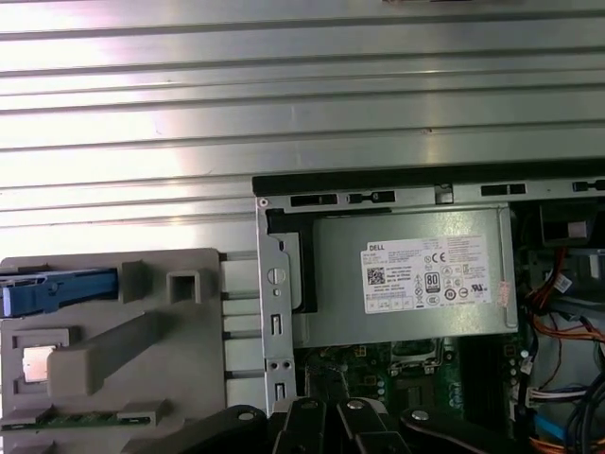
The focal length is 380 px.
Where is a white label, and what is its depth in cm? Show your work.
Pixel: (427, 273)
Endpoints: (363, 278), (487, 268)
Apparent span = sqrt((487 - 363)^2 + (278 - 268)^2) = 124 px
Physical span ≈ 7.6 cm
Distance = focal length * physical span / apparent span = 380 * 7.6 / 124 = 23.3 cm
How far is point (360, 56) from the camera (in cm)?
38.8
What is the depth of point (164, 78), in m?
0.382
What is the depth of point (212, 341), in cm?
37.0
